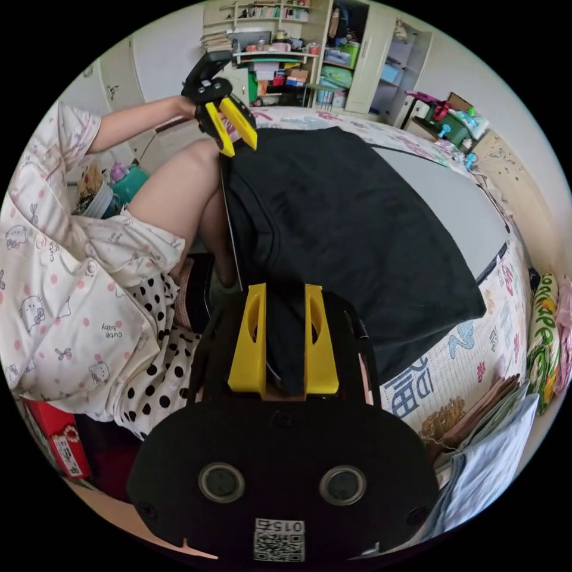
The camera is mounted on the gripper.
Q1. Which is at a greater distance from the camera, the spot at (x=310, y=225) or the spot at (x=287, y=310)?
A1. The spot at (x=310, y=225)

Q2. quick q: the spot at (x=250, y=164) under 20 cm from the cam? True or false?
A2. False

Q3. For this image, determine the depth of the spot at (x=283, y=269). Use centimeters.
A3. 24 cm

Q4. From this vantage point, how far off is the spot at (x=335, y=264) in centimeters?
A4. 25 cm

